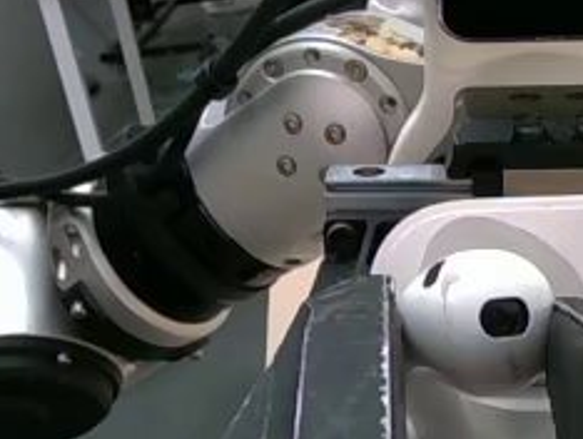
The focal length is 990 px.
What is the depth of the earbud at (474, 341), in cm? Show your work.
Real size ≈ 1.5 cm
Edge pixels: (474, 250), (474, 392)
Size in the image = 392 − 250 = 142 px
Distance from the camera = focal length × real size / size in the image = 990 × 1.5 / 142 = 10.5 cm
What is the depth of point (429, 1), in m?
0.167
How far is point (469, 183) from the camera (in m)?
0.166
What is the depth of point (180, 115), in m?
0.262
